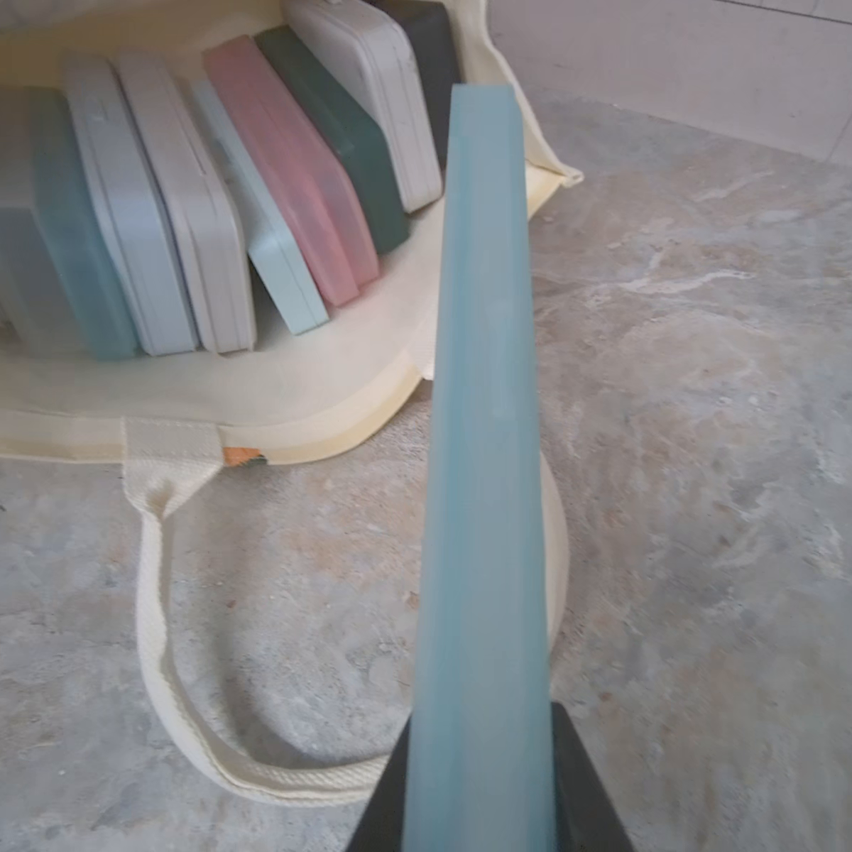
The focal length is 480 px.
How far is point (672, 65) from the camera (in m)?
0.403
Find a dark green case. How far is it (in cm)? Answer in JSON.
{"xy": [347, 128], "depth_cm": 23.6}
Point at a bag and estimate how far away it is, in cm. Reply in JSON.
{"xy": [295, 415], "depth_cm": 25.5}
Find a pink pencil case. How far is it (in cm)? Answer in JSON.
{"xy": [295, 161], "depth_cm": 23.1}
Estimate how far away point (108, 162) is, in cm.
20.6
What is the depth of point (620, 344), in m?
0.299
